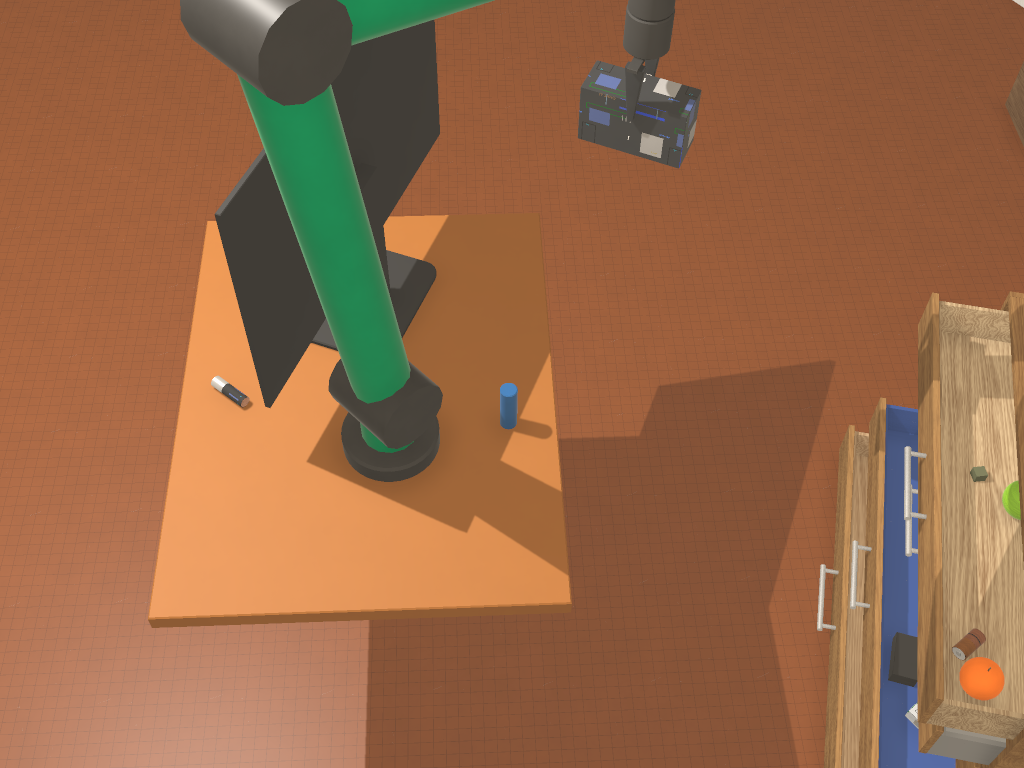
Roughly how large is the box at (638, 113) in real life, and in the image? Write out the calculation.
Physical size: about 16.9 cm
Edge pixels: (580, 97), (694, 130)
Size in the image = sqrt((694 - 580)^2 + (130 - 97)^2) = 119 px
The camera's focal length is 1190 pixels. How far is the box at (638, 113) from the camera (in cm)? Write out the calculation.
Distance = focal length * physical size / size in the image = 1190 * 16.9 / 119 = 169.0 cm
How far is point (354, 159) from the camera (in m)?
1.701
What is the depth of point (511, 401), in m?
1.730
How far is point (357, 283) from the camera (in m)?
1.394
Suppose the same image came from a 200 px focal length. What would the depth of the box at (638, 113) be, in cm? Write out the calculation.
Distance = focal length * physical size / size in the image = 200 * 16.9 / 119 = 28.4 cm
